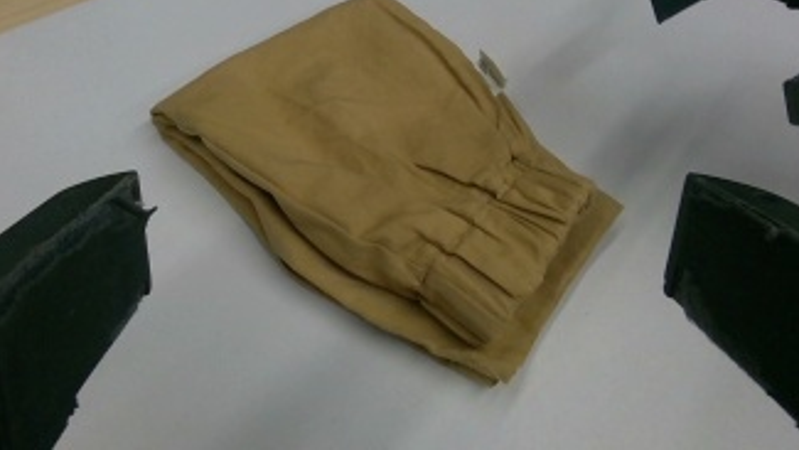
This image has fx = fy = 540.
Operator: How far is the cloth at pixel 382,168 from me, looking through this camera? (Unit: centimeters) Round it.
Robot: The cloth at pixel 382,168 sits about 27 cm away.
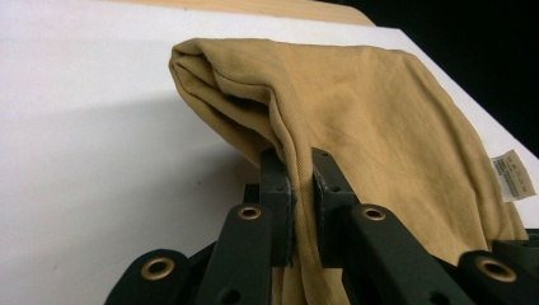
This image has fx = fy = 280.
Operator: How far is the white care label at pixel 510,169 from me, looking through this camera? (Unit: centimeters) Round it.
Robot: The white care label at pixel 510,169 sits about 15 cm away.
